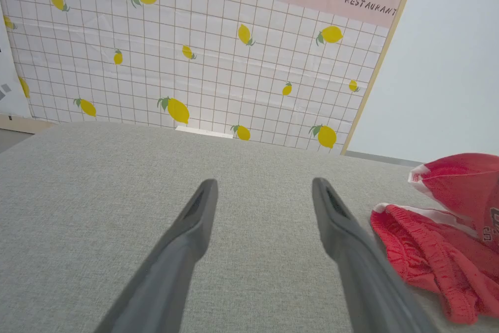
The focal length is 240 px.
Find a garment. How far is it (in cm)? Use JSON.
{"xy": [480, 253], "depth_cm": 22.5}
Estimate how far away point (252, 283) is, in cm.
20.2
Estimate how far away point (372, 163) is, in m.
0.46
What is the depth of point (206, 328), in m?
0.17
